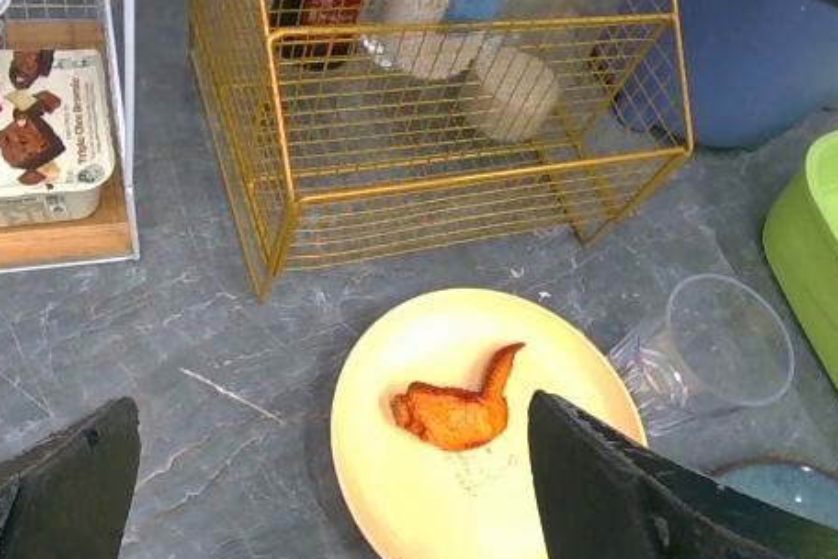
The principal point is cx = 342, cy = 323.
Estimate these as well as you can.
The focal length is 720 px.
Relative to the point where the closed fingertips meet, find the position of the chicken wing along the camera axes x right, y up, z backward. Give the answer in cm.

6.6, -3.6, -27.4

